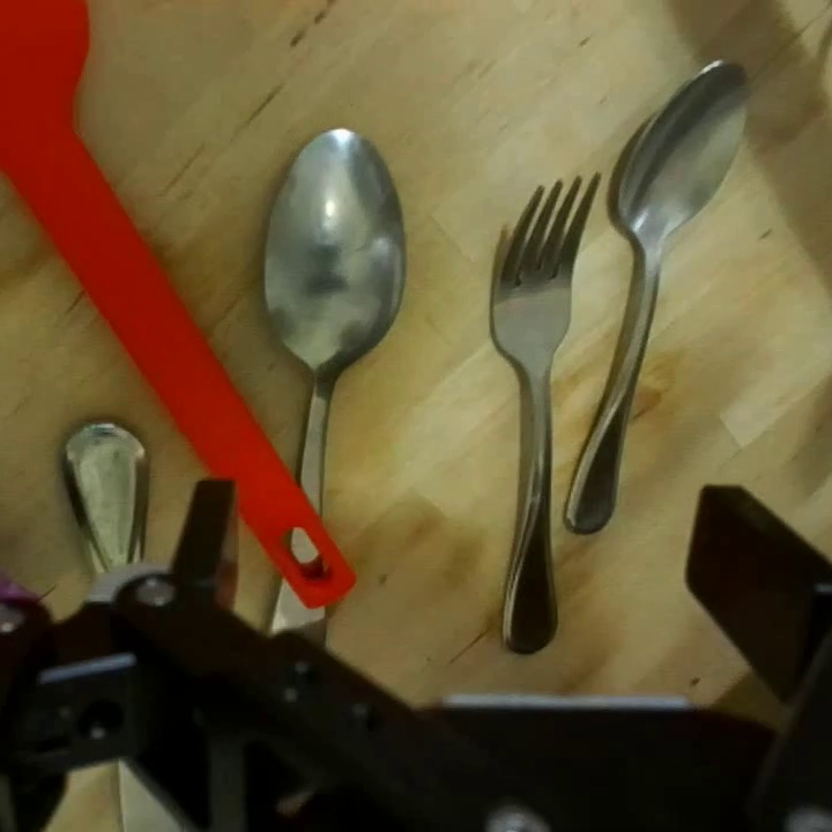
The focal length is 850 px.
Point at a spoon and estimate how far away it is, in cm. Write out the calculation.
Location: (333, 244)
Edge pixels: (273, 321), (392, 321)
Size in the image = 392 - 273 = 119 px
Actual size ≈ 3.4 cm
Depth = focal length × actual size / size in the image = 850 × 3.4 / 119 = 24.3 cm
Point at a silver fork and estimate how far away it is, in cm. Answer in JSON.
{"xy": [528, 292], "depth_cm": 26.5}
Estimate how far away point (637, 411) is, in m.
0.301
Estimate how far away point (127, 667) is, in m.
0.111
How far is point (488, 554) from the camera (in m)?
0.315
